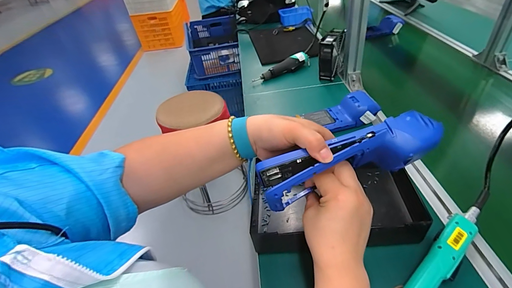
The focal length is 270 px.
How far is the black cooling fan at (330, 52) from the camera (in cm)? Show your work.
Edge pixels: (334, 29), (329, 81)
True size across the line of sight ≈ 15.8 cm
Size in the image = √((334 - 329)² + (81 - 29)²) = 52 px
Depth = focal length · true size / size in the image = 270 · 15.8 / 52 = 82.0 cm
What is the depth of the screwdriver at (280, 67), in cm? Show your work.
Edge pixels: (252, 81), (308, 55)
True size across the line of sight ≈ 19.7 cm
Size in the image = √((308 - 252)² + (81 - 55)²) = 62 px
Depth = focal length · true size / size in the image = 270 · 19.7 / 62 = 85.8 cm
